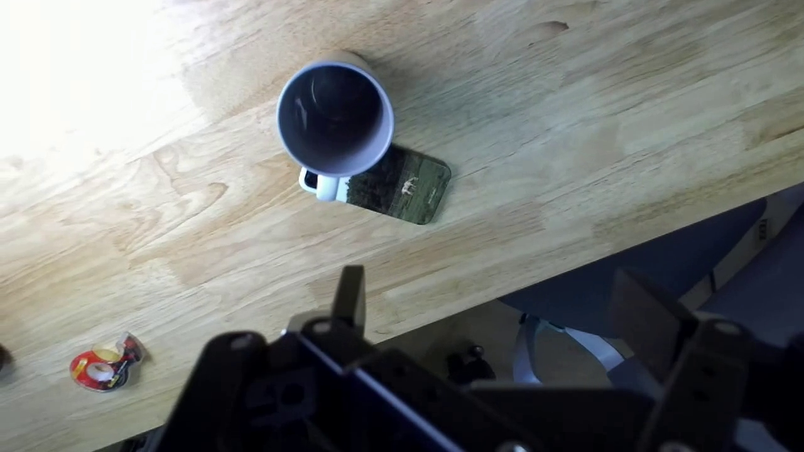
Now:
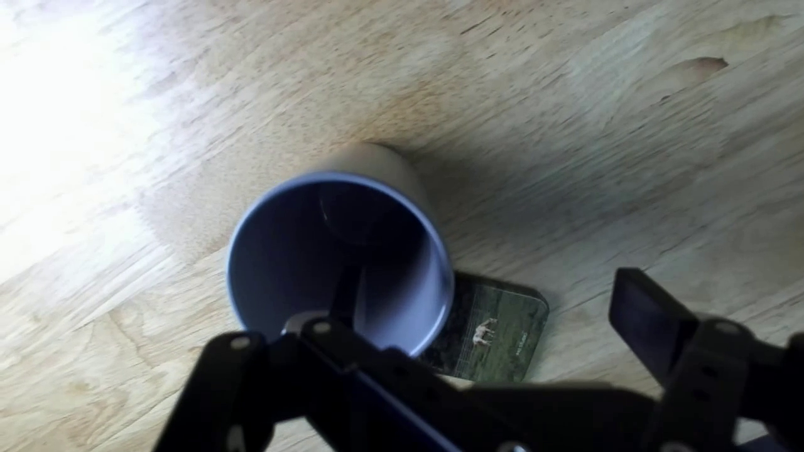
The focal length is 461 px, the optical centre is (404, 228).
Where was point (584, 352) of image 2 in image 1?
[470, 206]
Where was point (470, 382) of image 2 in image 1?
[397, 220]
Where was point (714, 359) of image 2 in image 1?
on the gripper
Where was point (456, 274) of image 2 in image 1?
[394, 146]
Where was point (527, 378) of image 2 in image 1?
[434, 220]
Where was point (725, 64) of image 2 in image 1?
[567, 27]
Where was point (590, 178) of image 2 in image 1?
[483, 91]
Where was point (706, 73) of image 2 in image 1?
[556, 31]
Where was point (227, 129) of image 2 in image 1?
[251, 29]
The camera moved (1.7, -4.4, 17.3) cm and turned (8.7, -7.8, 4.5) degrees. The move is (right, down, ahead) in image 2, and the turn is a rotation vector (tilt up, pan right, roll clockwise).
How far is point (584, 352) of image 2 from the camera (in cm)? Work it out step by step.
In image 1: (470, 206)
Lens distortion: small
Corrected for the turn = (470, 206) rotated by (-8.7, 7.8, -4.5) degrees = (537, 269)
Shift in y = 269 - 352 = -83 px
Pixels from centre = 269 - 228 = 41 px
Depth = (focal length * move down - pixels from centre * move ahead) / shift = (461 * (-4.4) - 41 * 17.3) / (-83) = (-2028.4 - 709.3) / (-83) = -2737.7 / (-83) = 33.0 cm
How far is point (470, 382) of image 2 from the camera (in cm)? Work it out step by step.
In image 1: (397, 220)
Lens distortion: small
Corrected for the turn = (397, 220) rotated by (-8.7, 7.8, -4.5) degrees = (462, 289)
Shift in y = 289 - 382 = -93 px
Pixels from centre = 289 - 228 = 61 px
Depth = (focal length * move down - pixels from centre * move ahead) / shift = (461 * (-4.4) - 61 * 17.3) / (-93) = (-2028.4 - 1055.3) / (-93) = -3083.7 / (-93) = 33.2 cm
